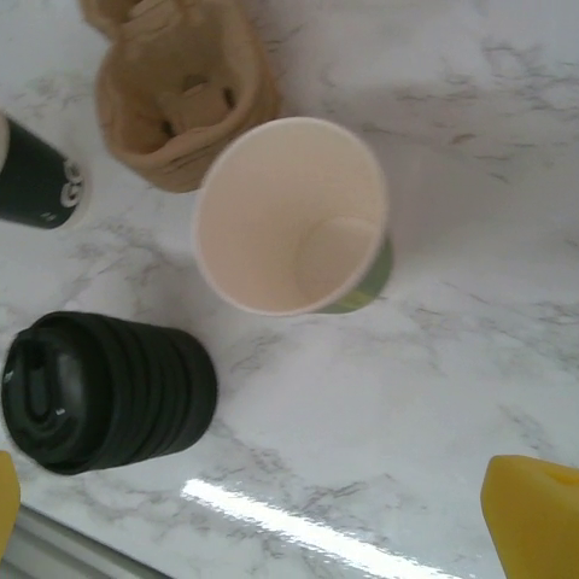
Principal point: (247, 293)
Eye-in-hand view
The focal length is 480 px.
### Taking the point where the gripper's fingers meet when closed as the origin, give the x, y, z location of the green lidless cup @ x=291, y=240 in m along the camera axes, x right, y down, z forward.
(0.027, -0.069, 0.209)

### How would the fingertips need to move, in m along the camera axes x right, y down, z forward, to reach the black lid? Give x, y, z.
(-0.098, 0.011, 0.149)

